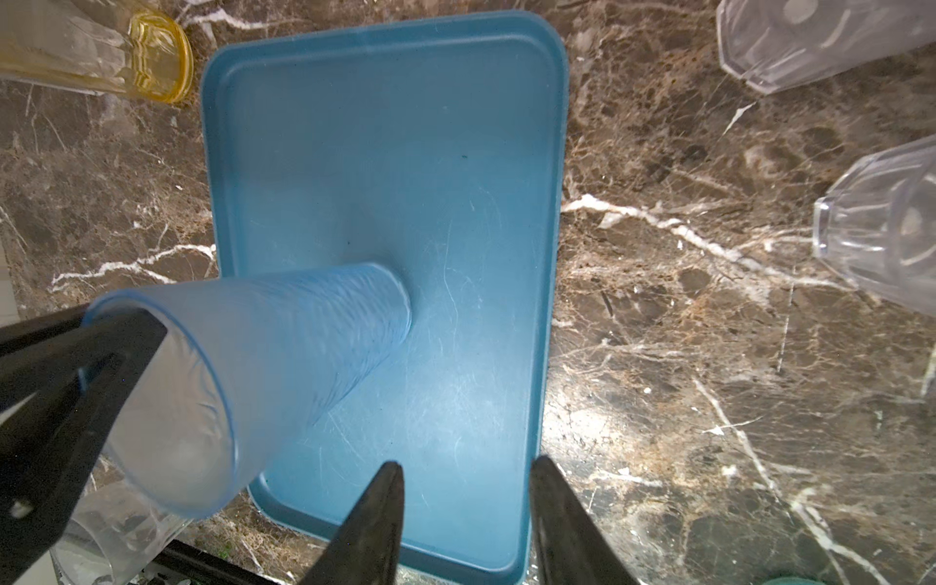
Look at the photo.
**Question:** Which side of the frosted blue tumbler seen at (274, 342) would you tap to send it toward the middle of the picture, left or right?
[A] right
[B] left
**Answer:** B

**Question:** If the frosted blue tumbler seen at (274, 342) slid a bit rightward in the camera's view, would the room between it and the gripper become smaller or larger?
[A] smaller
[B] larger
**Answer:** A

